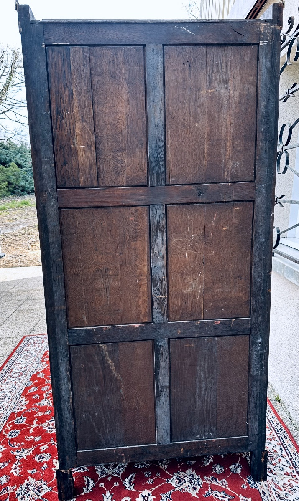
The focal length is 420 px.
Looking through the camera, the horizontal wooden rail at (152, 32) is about 5.0 ft away.
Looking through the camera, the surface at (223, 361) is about 5.9 ft away.
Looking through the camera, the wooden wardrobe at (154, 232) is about 5.4 ft away.
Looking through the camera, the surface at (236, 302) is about 5.7 ft away.
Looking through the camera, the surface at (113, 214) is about 5.4 ft away.
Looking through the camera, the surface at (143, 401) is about 5.9 ft away.
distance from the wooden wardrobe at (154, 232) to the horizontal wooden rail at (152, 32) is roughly 2.4 ft
